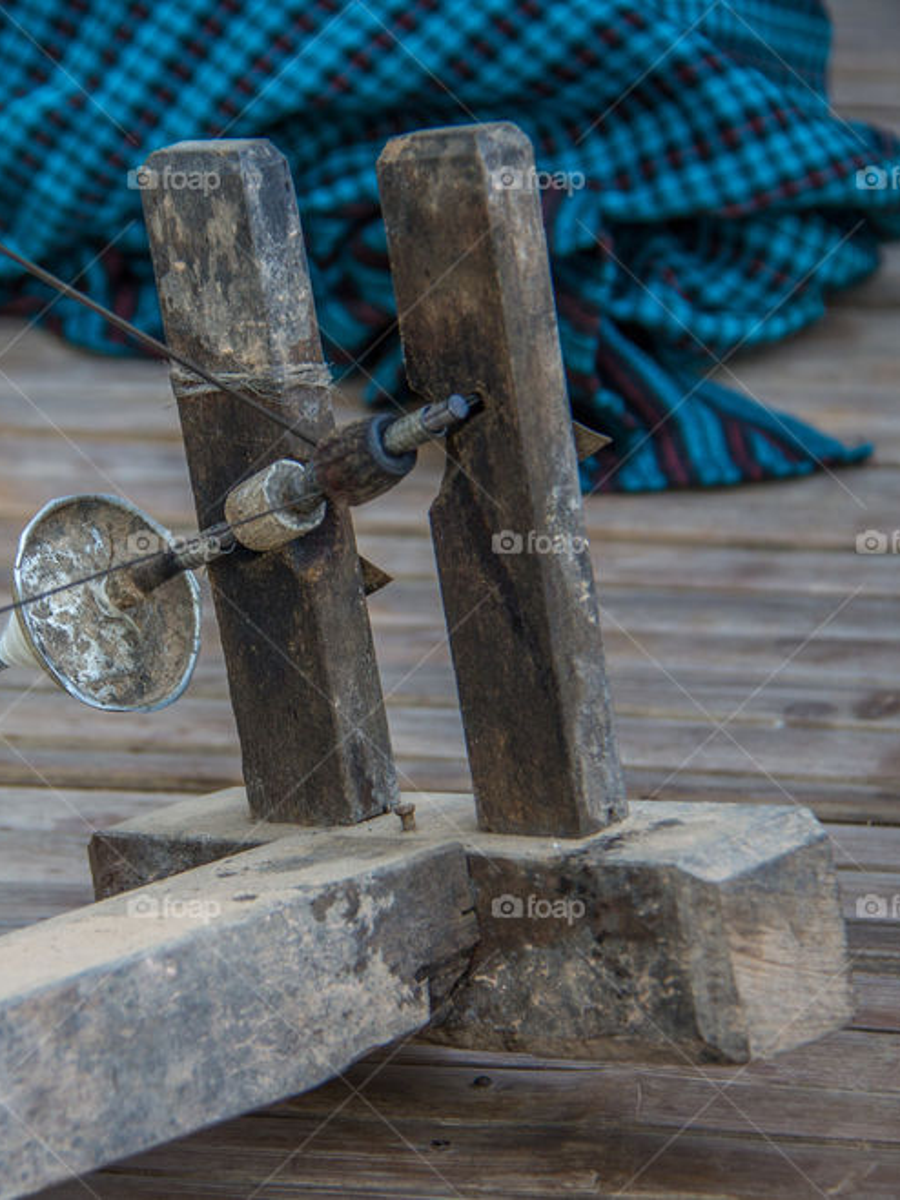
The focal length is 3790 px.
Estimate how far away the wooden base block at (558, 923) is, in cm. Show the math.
Opposite edges: (93, 894), (846, 923)
Physical size: about 25.4 cm
Size in the image = sqrt((846 - 93)^2 + (923 - 894)^2) = 754 px
Distance from the camera = focal length * physical size / size in the image = 3790 * 25.4 / 754 = 127.7 cm
